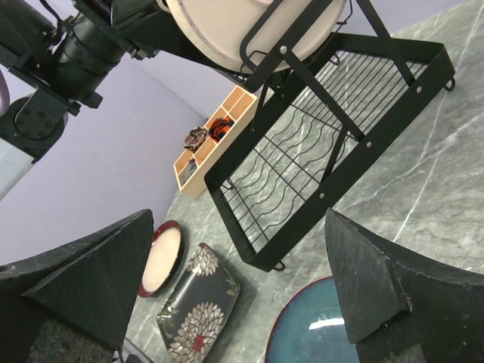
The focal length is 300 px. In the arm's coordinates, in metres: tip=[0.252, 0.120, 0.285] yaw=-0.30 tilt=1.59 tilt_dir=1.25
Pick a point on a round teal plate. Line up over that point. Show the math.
Round teal plate: pixel (308, 333)
Where the gripper would land: (440, 330)
Error right in the picture ~ -0.148 m
Error up in the picture ~ 0.020 m
Picture right, in the arm's axes = (cos(yaw), sin(yaw)) = (cos(-0.30), sin(-0.30)) = (0.955, -0.296)
Picture up, in the arm's axes = (-sin(yaw), cos(yaw)) = (0.296, 0.955)
Move = error right * picture right + error up * picture up = -0.148 * (0.955, -0.296) + 0.020 * (0.296, 0.955) = (-0.135, 0.063) m
Goal = tip + move = (0.252, 0.120) + (-0.135, 0.063) = (0.117, 0.183) m
Distance to move = sqrt((-0.135)**2 + 0.063**2) = 0.149 m
Lined up before moving (within 0.02 m)? 0.149 >= 0.02, so no
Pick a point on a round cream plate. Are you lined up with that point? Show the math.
Round cream plate: pixel (215, 26)
Where the gripper would land: (440, 330)
Error right in the picture ~ -0.016 m
Error up in the picture ~ 0.224 m
Picture right, in the arm's axes = (cos(yaw), sin(yaw)) = (cos(-0.30), sin(-0.30)) = (0.955, -0.296)
Picture up, in the arm's axes = (-sin(yaw), cos(yaw)) = (0.296, 0.955)
Move = error right * picture right + error up * picture up = -0.016 * (0.955, -0.296) + 0.224 * (0.296, 0.955) = (0.051, 0.219) m
Goal = tip + move = (0.252, 0.120) + (0.051, 0.219) = (0.303, 0.339) m
Distance to move = sqrt(0.051**2 + 0.219**2) = 0.225 m
Lined up (within 0.02 m)? 0.225 >= 0.02, so no
